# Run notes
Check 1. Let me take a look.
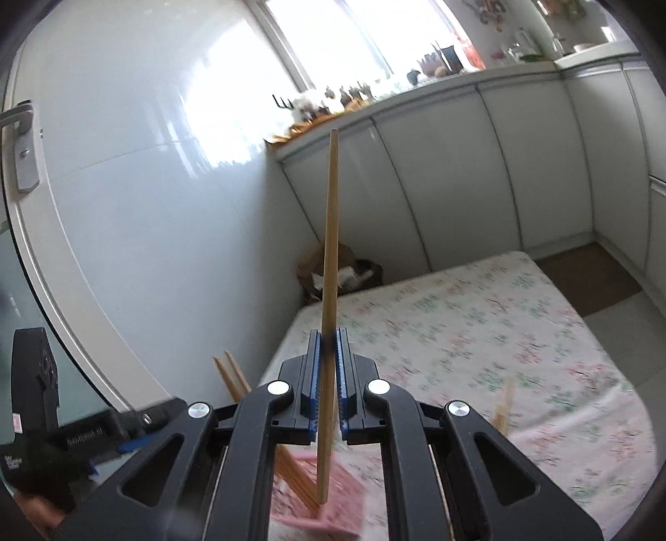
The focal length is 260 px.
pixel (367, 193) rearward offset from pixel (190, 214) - 36 cm.
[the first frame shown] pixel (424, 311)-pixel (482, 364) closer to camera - Pixel (482, 364).
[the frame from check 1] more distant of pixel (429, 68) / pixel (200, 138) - Pixel (429, 68).
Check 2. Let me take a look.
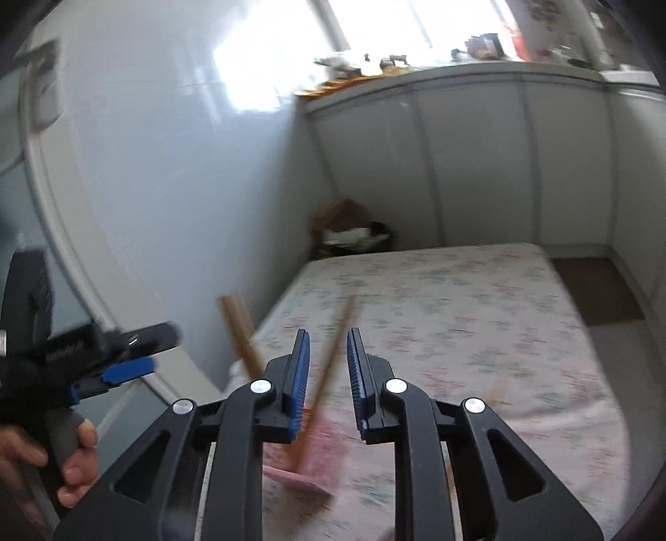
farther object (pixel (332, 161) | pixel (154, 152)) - Pixel (332, 161).
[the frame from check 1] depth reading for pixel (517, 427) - 19 cm.
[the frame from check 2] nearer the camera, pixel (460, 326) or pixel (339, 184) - Pixel (460, 326).
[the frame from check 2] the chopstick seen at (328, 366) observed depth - 38 cm.
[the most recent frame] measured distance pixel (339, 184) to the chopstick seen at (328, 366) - 79 cm.
